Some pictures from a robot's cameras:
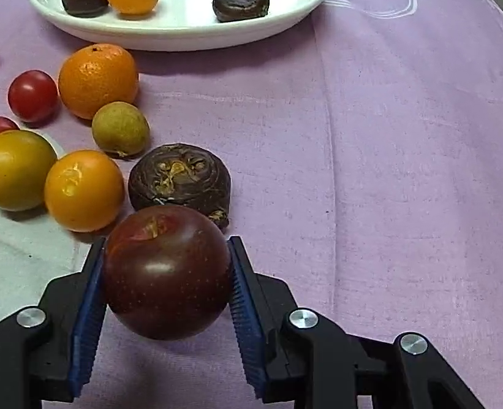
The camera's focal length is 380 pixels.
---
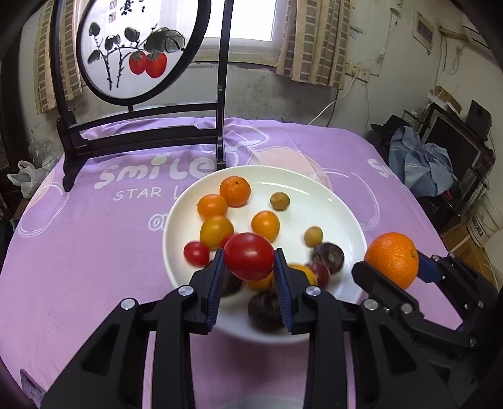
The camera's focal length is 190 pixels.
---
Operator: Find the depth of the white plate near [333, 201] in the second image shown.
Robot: By my estimate, the white plate near [333, 201] in the second image shown is 279 mm from the camera.
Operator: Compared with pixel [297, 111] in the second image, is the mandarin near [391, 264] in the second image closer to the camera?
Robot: Yes
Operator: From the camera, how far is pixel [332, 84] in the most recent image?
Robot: The estimated depth of pixel [332, 84] in the most recent image from the camera is 699 mm.
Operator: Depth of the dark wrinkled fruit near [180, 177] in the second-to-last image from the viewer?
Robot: The distance from the camera to the dark wrinkled fruit near [180, 177] in the second-to-last image comes out to 150 mm.
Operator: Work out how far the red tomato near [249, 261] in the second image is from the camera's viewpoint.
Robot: The depth of the red tomato near [249, 261] in the second image is 103 mm.
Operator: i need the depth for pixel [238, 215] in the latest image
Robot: Relative to the camera, pixel [238, 215] in the latest image sits at a depth of 272 mm.
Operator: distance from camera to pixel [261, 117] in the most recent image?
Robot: Pixel [261, 117] in the most recent image lies at roughly 973 mm from the camera.
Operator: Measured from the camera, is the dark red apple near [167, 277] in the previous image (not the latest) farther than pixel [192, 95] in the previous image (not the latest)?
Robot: No
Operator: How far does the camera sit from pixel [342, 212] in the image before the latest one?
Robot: The camera is separated from pixel [342, 212] in the image before the latest one by 178 mm.
